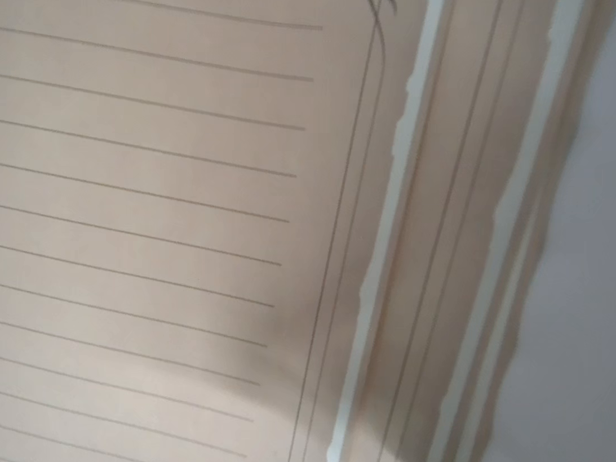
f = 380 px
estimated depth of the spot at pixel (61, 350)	11.2 centimeters
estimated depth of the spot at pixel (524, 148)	10.6 centimeters
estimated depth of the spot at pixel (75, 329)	11.1 centimeters
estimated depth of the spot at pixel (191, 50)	10.6 centimeters
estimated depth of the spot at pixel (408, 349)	11.0 centimeters
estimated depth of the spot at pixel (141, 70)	10.6 centimeters
